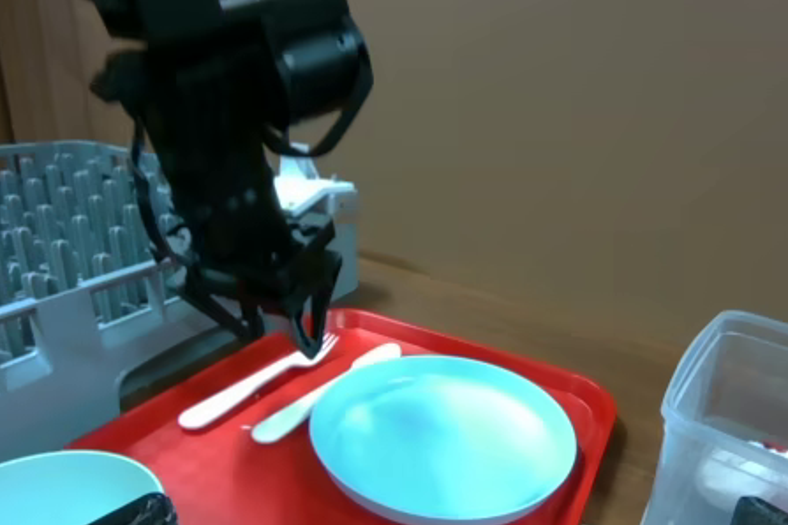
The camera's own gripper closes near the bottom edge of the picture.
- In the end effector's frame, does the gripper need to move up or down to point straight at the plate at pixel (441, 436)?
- In the tool frame, pointing straight at the plate at pixel (441, 436) requires the gripper to move down.
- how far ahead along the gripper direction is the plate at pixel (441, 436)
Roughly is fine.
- About 269 mm along the axis.
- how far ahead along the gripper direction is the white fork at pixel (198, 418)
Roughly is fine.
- About 264 mm along the axis.
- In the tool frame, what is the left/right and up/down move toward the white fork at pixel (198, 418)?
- Shift 182 mm to the left and 164 mm down.
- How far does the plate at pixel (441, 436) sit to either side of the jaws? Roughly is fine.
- Approximately 10 mm to the left.
